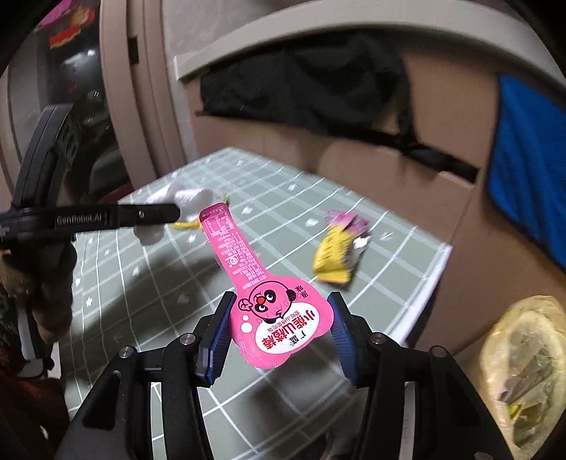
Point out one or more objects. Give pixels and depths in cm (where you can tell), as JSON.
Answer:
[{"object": "pink lollipop-shaped wrapper", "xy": [279, 318], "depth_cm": 10.0}, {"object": "yellow plastic trash bag", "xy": [527, 375]}]

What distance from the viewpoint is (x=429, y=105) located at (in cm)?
18.2

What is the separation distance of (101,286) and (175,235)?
0.15 metres

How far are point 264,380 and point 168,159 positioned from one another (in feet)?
3.04

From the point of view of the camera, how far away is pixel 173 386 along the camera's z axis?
49 mm

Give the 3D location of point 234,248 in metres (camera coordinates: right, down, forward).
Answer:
(-0.028, 0.006, 0.128)

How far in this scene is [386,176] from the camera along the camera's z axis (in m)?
0.29

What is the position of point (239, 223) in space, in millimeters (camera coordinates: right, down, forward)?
(-62, -24, 319)

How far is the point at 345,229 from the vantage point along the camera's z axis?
0.734 ft

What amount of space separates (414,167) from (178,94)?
0.86 meters

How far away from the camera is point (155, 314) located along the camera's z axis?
0.20 metres

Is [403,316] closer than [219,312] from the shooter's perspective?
No

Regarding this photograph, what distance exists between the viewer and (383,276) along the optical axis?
22.5 centimetres

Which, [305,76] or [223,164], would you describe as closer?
[305,76]

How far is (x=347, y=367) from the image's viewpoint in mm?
71

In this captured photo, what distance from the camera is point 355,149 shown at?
12.20 inches

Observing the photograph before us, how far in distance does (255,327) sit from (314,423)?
0.11 metres

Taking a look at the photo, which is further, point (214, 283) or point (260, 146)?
point (260, 146)
